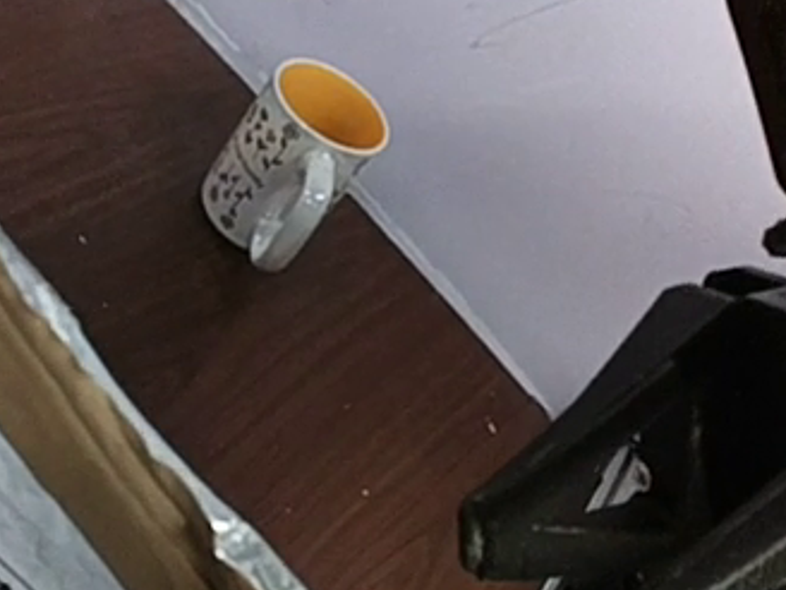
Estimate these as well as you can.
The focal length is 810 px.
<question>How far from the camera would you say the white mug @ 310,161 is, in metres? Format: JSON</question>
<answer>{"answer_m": 0.478}</answer>
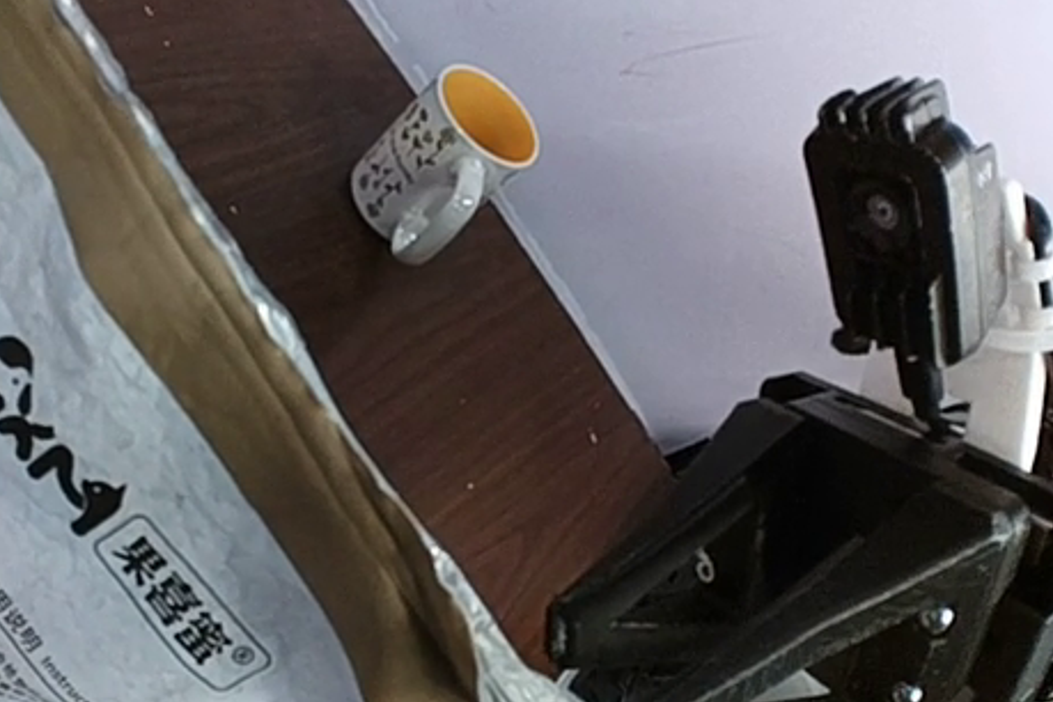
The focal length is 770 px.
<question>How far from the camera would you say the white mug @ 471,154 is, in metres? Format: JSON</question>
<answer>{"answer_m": 0.481}</answer>
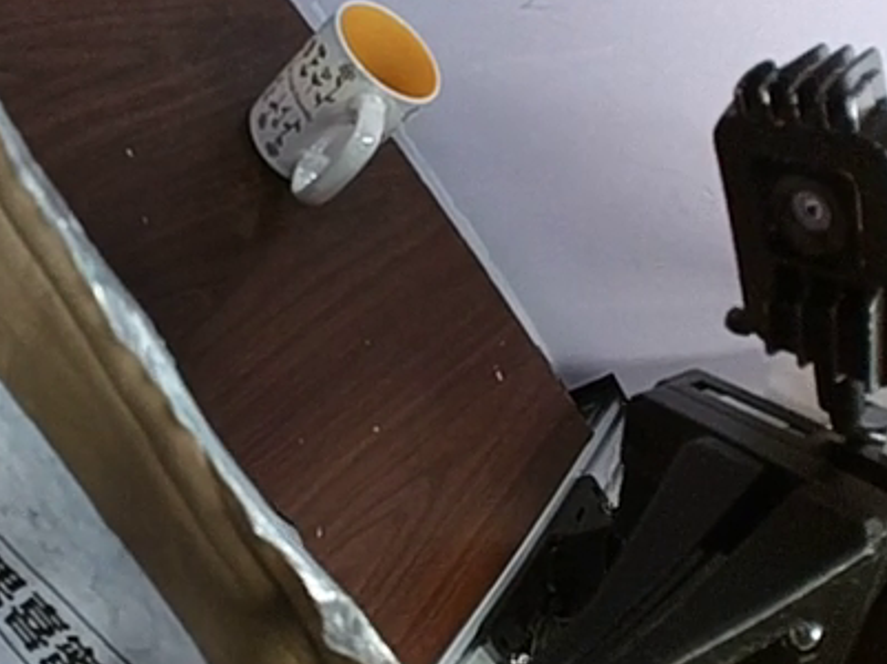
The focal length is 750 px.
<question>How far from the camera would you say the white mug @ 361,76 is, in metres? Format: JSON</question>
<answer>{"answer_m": 0.440}</answer>
